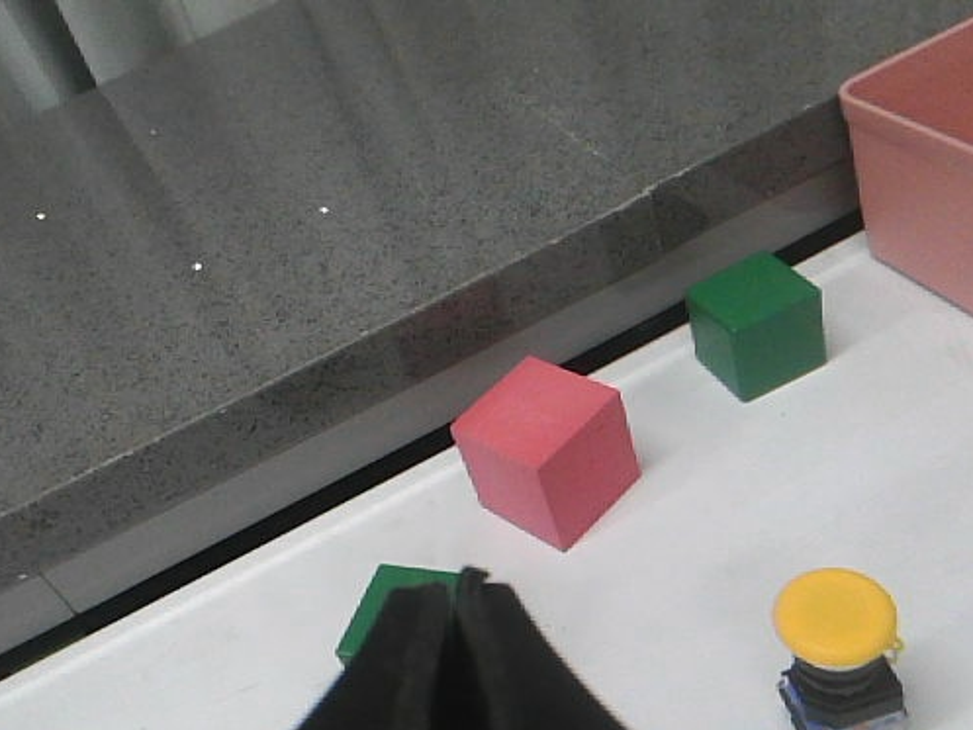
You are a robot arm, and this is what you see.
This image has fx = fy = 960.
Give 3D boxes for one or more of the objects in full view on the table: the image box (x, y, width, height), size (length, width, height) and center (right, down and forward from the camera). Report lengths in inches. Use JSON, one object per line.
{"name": "red cube", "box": [450, 356, 190, 194], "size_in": [2.5, 2.3, 2.4], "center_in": [1.2, 1.9, 18.7]}

